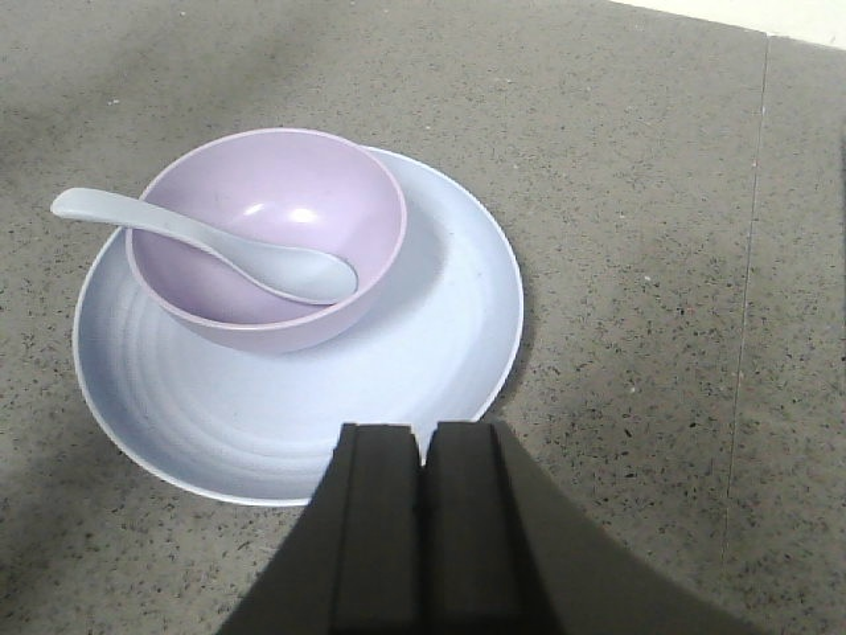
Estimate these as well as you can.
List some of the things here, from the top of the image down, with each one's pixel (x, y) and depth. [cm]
light purple bowl: [292, 187], 37.3 cm
light blue plate: [443, 336], 34.7 cm

